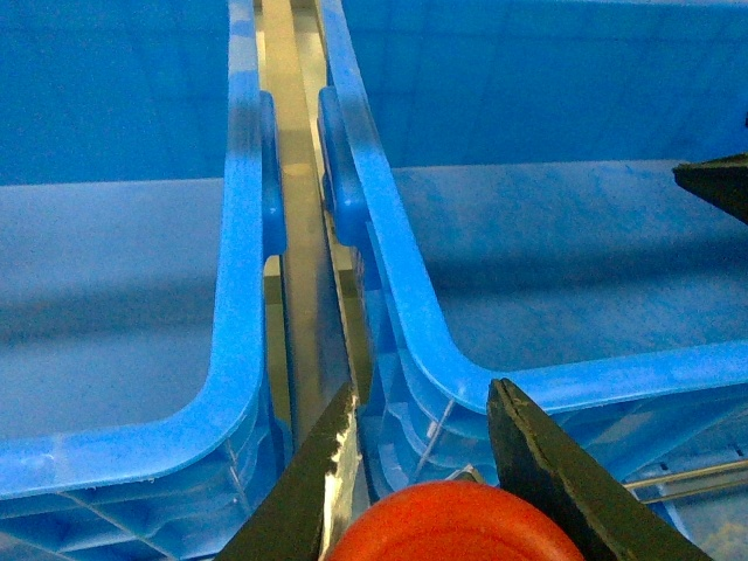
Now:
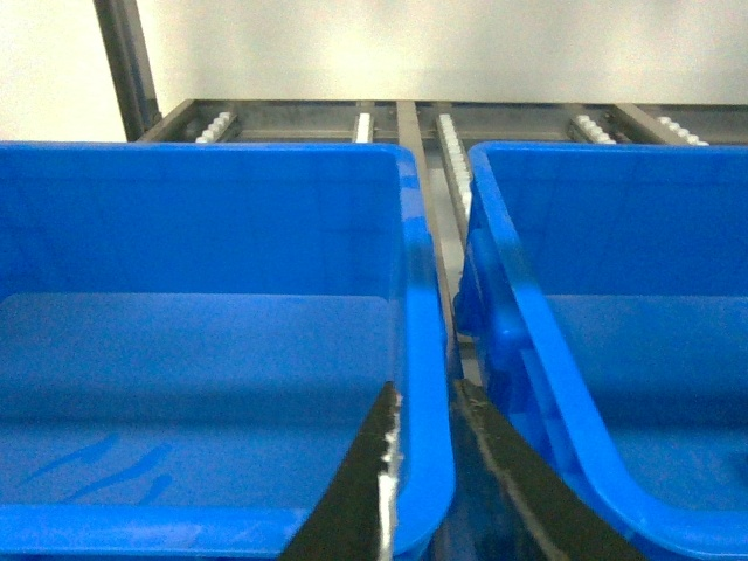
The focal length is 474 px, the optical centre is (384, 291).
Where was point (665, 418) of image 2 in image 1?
[528, 283]
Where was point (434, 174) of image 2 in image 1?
[309, 40]
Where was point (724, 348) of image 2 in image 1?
[585, 212]
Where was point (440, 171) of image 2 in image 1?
[315, 36]
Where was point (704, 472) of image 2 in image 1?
[558, 329]
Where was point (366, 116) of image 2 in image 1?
out of view
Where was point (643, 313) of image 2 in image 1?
[514, 182]
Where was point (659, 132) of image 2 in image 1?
out of view
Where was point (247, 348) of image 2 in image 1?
[81, 246]
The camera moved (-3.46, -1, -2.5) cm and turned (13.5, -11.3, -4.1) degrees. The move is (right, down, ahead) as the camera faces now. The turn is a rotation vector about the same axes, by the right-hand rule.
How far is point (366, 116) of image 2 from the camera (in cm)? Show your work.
Match in image 1: out of view, so can't triangulate
Estimated depth ≈ 94.9 cm
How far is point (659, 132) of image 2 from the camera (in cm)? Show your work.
Match in image 1: out of view, so can't triangulate
Estimated depth ≈ 84.9 cm
